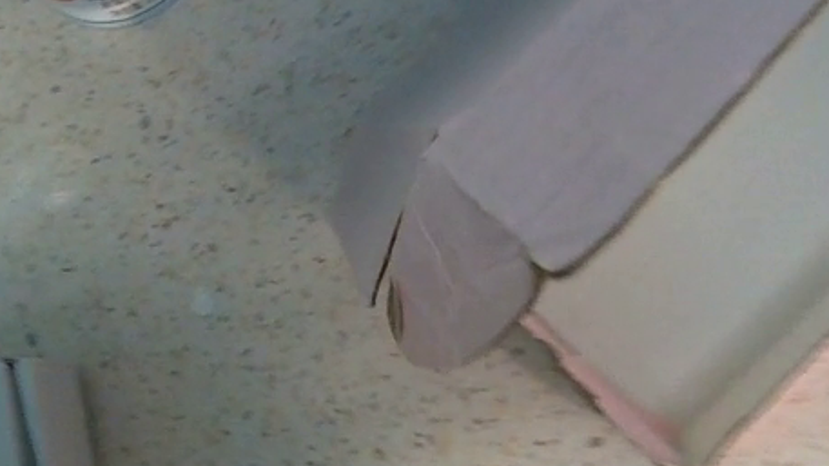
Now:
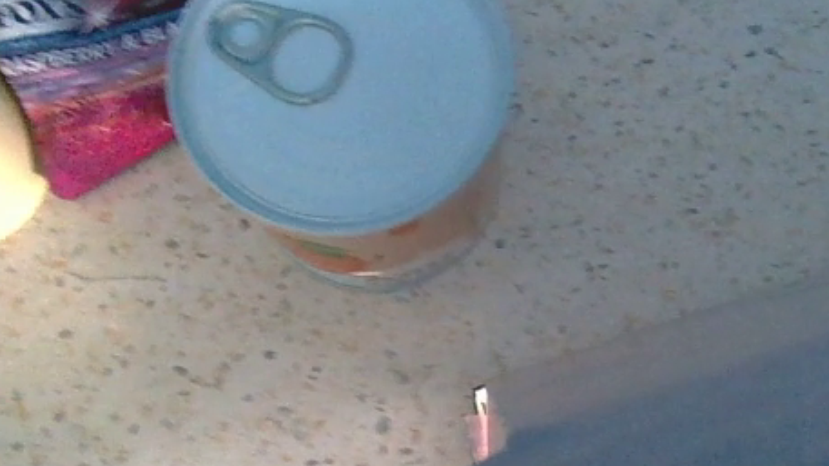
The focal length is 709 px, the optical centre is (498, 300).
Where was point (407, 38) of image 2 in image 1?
out of view
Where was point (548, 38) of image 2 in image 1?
out of view
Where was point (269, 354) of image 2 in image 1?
[55, 89]
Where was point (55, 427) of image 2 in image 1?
out of view
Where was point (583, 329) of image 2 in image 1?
[288, 18]
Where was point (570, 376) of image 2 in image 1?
[282, 55]
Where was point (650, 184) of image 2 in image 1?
out of view
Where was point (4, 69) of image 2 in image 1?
out of view
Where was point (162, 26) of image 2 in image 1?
out of view
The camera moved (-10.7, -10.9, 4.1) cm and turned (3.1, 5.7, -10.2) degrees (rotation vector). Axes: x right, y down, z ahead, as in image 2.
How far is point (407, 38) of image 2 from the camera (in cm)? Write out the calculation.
Same point in image 1: out of view, so can't triangulate
Depth by eye ≈ 15.8 cm
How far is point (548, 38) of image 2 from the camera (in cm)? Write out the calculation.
Same point in image 1: out of view, so can't triangulate
Depth by eye ≈ 22.6 cm
